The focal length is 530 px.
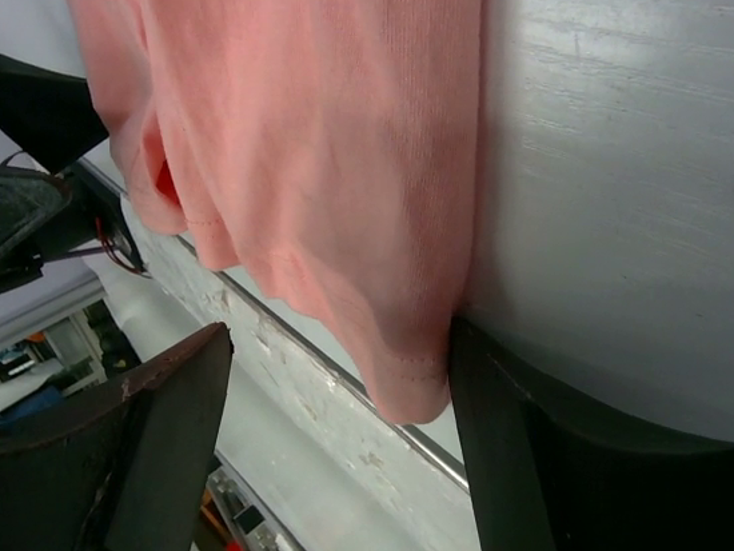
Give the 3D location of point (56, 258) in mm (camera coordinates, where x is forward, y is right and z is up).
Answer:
(470, -282, 16)

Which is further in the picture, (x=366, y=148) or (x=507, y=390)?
(x=366, y=148)

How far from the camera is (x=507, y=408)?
9.3cm

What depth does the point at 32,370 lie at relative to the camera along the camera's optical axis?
2.271m

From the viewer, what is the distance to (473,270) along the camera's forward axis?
13.3cm

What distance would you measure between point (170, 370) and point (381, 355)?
0.063 meters

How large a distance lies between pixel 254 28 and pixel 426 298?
0.083 m

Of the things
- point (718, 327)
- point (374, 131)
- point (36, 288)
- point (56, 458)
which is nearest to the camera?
point (56, 458)

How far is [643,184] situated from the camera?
0.288 feet

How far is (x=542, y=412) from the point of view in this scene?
0.083m

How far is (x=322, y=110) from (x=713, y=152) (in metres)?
0.081

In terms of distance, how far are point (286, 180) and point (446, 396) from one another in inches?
3.11

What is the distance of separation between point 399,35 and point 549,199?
0.140 feet

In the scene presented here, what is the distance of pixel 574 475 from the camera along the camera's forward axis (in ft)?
0.213

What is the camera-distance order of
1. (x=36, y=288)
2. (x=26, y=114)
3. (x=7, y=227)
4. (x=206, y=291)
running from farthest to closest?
1. (x=36, y=288)
2. (x=206, y=291)
3. (x=26, y=114)
4. (x=7, y=227)

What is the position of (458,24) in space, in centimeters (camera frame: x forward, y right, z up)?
(9.4, 1.7, 4.5)

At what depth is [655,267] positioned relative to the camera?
9.4cm

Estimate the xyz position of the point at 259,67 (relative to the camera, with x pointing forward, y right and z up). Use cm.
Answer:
(13.8, -2.9, 5.6)

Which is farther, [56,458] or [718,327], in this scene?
[718,327]

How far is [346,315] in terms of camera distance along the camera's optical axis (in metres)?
0.157

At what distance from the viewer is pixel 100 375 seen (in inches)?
101.60

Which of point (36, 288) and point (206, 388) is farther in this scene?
point (36, 288)

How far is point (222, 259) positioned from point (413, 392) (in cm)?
11.0
